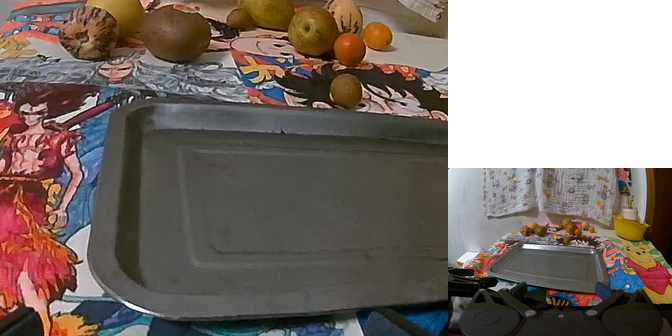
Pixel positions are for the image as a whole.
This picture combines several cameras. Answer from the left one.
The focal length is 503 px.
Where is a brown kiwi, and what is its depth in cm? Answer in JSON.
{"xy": [175, 32], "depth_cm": 43.3}
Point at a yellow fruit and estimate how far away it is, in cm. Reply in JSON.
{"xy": [118, 9], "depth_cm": 44.9}
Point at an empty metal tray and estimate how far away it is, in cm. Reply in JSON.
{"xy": [335, 297], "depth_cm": 19.5}
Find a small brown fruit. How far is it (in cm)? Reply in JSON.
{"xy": [346, 90], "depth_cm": 39.7}
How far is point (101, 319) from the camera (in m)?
0.199
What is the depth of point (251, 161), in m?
0.312
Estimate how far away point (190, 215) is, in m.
0.258
